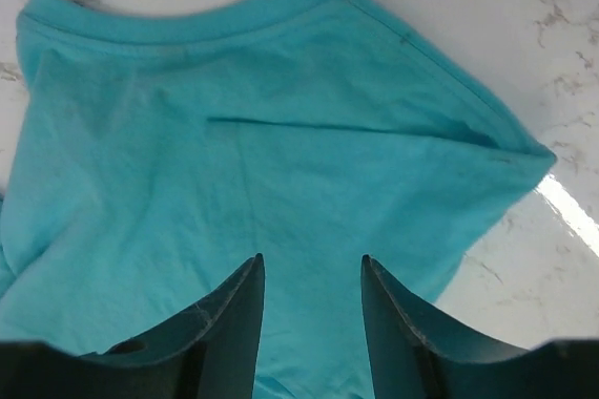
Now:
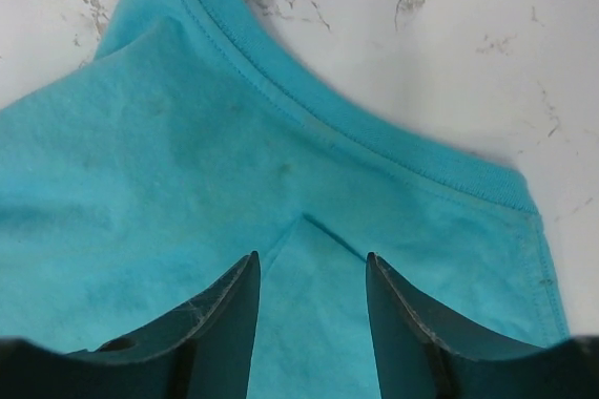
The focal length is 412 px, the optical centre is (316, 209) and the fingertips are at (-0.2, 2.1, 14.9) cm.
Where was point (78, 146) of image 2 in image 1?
[47, 166]
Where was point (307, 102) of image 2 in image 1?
[155, 39]
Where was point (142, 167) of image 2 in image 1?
[82, 153]
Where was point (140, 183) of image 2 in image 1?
[88, 164]
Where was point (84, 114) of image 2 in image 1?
[40, 145]
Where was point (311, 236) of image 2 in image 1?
[219, 130]
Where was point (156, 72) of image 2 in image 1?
[56, 90]
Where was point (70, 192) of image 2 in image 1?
[67, 199]
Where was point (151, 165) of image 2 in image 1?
[85, 148]
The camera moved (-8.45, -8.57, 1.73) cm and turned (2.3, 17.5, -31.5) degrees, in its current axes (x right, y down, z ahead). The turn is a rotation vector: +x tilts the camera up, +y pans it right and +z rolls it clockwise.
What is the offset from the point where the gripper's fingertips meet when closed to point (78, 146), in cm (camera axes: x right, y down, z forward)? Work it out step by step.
Same point in image 1: (47, 166)
Lens distortion: small
With the camera's turn undone = (47, 166) rotated by (-2.3, -17.5, 31.5) degrees = (-88, -38)
Disparity in y = -38 - 146 = -184 px
Pixels from centre = -38 - 209 = -247 px
Depth = (focal length * move down - pixels from centre * move ahead) / disparity = (412 * (-8.57) - (-247) * 1.73) / (-184) = (-3530.84 - (-427.31)) / (-184) = -3103.53 / (-184) = 16.9 cm
Right of the camera = (x - centre x) * depth / focal length = (78 - 316) * 16.9 / 412 = -9.8 cm
Down from the camera = (y - centre y) * depth / focal length = (146 - 209) * 16.9 / 412 = -2.6 cm
Offset = (right, down, depth) - fingertips = (-9.8, -2.6, 16.9) - (-0.2, 2.1, 14.9) = (-9.6, -4.7, 2.0) cm
Would closing now pinch that exact spot? no
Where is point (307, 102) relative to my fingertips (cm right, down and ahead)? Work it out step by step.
Same point in image 1: (155, 39)
Lens distortion: small
With the camera's turn undone = (155, 39) rotated by (-2.3, -17.5, 31.5) degrees = (131, -66)
Disparity in x = 131 - 307 = -176 px
Pixels from centre = 131 - 316 = -185 px
Depth = (focal length * move right - pixels from centre * move ahead) / disparity = (412 * (-8.45) - (-185) * 1.73) / (-176) = (-3481.4 - (-320.05)) / (-176) = -3161.35 / (-176) = 18.0 cm
Right of the camera = (x - centre x) * depth / focal length = (307 - 316) * 18.0 / 412 = -0.4 cm
Down from the camera = (y - centre y) * depth / focal length = (102 - 209) * 18.0 / 412 = -4.7 cm
Offset = (right, down, depth) - fingertips = (-0.4, -4.7, 18.0) - (-0.2, 2.1, 14.9) = (-0.2, -6.8, 3.1) cm
Would closing now pinch that exact spot? no
